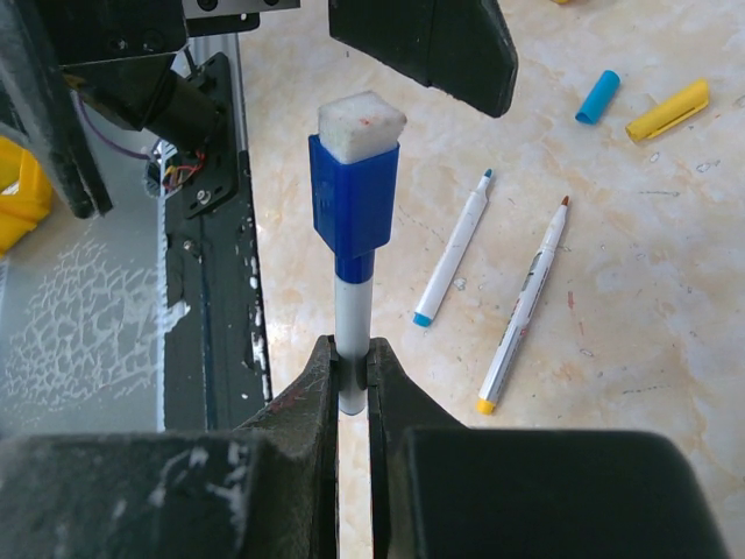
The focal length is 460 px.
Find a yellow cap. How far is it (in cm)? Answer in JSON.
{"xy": [692, 99], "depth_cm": 24.1}
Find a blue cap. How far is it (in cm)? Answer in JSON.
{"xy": [353, 195], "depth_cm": 7.9}
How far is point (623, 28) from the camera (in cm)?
28.3
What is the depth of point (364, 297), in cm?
10.6
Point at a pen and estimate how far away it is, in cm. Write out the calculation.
Location: (516, 331)
Edges: (482, 413), (568, 200)
Apparent span = sqrt((568 - 482)**2 + (413 - 200)**2) = 230 px
True span ~ 13.4 cm
Depth = focal length * true span / apparent span = 460 * 13.4 / 230 = 26.8 cm
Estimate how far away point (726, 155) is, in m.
0.234
